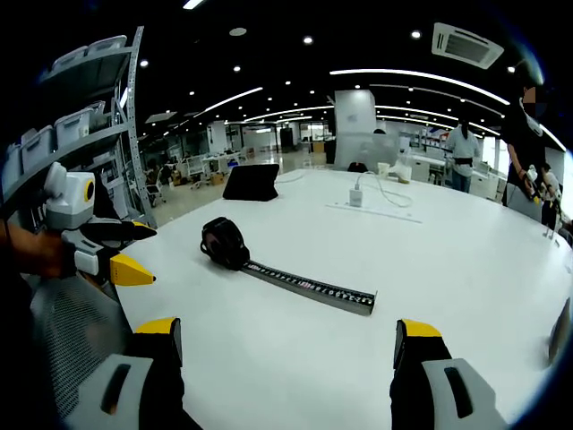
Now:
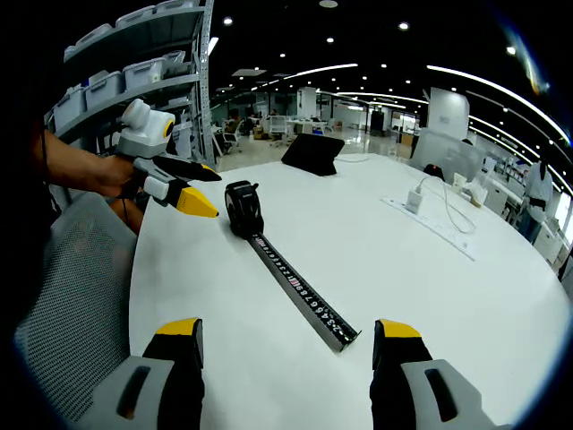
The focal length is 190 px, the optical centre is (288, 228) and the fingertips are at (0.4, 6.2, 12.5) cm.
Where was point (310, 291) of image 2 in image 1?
[322, 285]
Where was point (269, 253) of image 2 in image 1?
[268, 273]
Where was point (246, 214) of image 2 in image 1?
[234, 246]
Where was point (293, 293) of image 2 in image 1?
[310, 293]
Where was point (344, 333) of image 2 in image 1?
[366, 299]
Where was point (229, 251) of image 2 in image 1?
[229, 284]
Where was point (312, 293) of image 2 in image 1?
[325, 285]
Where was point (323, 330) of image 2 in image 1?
[348, 305]
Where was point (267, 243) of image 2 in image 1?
[260, 266]
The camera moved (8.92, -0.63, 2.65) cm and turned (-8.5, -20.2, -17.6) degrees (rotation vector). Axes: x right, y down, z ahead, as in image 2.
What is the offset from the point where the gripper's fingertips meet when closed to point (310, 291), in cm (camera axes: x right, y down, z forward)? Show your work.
In image 1: (322, 285)
Lens distortion: small
With the camera's turn undone = (322, 285) rotated by (8.5, 20.2, 17.6) degrees = (378, 279)
Disparity in x = 378 − 310 = 68 px
Pixels from centre = 378 − 288 = 90 px
Depth = (focal length × move right − pixels from centre × move ahead) ÷ disparity = (190 × 8.92 − 90 × 2.65) ÷ 68 = (1694.8 − 238.5) ÷ 68 = 1456.3 ÷ 68 = 21.4 cm
Right of the camera ≈ 2.5 cm
Down from the camera ≈ 7.4 cm
From the fingertips = (right, down, depth) − fingertips = (2.5, 7.4, 21.4) − (0.4, 6.2, 12.5) = (2.1, 1.2, 8.9) cm
Between the fingers? no
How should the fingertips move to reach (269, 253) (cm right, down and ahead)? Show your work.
In image 1: (268, 273)
Lens distortion: small
With the camera's turn undone = (268, 273) rotated by (8.5, 20.2, 17.6) degrees = (326, 247)
Disparity in x = 326 − 269 = 57 px
Pixels from centre = 326 − 288 = 38 px
Depth = (focal length × move right − pixels from centre × move ahead) ÷ disparity = (190 × 8.92 − 38 × 2.65) ÷ 57 = (1694.8 − 100.7) ÷ 57 = 1594.1 ÷ 57 = 28.0 cm
Right of the camera ≈ -2.9 cm
Down from the camera ≈ 3.8 cm
From the fingertips = (right, down, depth) − fingertips = (-2.9, 3.8, 28.0) − (0.4, 6.2, 12.5) = (-3.3, -2.4, 15.5) cm
Between the fingers? no
